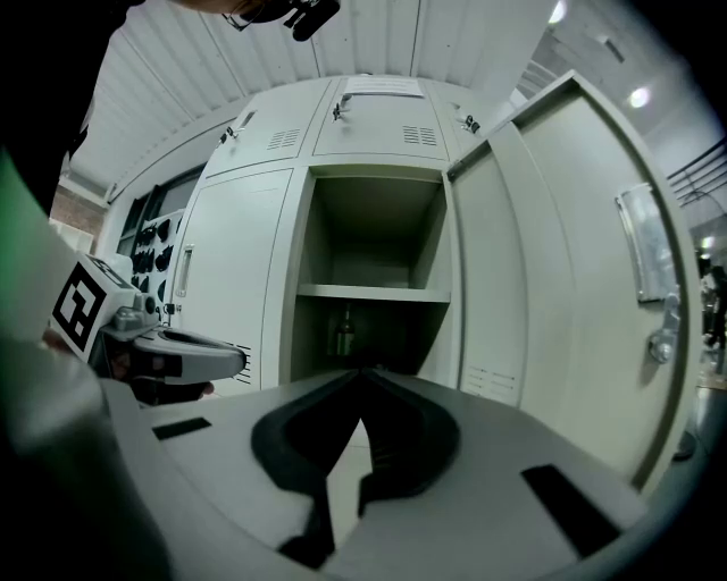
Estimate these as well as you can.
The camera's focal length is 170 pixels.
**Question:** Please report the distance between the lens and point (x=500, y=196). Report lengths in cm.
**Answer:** 16.8 cm

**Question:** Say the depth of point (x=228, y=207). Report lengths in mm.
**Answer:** 263 mm

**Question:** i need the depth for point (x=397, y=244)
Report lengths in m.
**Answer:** 0.647 m

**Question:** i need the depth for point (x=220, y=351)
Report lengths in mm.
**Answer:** 122 mm

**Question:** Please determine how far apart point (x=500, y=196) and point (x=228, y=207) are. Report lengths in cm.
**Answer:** 44.7 cm

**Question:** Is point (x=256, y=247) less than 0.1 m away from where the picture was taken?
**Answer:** No

